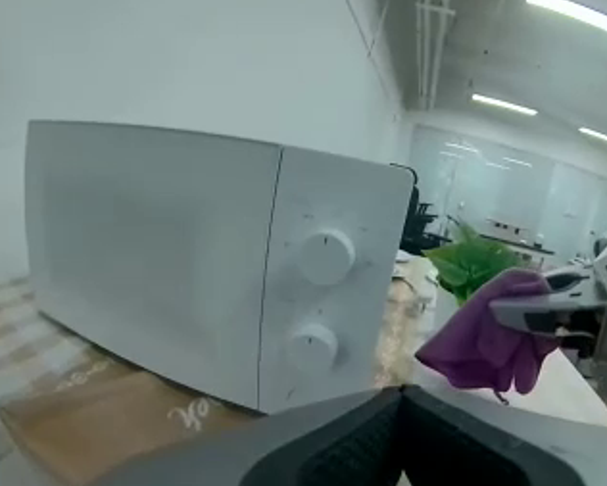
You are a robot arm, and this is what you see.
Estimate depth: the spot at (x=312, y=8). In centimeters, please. around 131.8 cm
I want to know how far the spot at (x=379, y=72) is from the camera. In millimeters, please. around 2837 mm
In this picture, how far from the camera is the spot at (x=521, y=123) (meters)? around 4.096 m
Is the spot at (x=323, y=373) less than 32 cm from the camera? yes
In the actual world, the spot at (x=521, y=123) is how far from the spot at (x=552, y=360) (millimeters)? around 5654 mm
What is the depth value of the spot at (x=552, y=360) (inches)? around 14.7 in
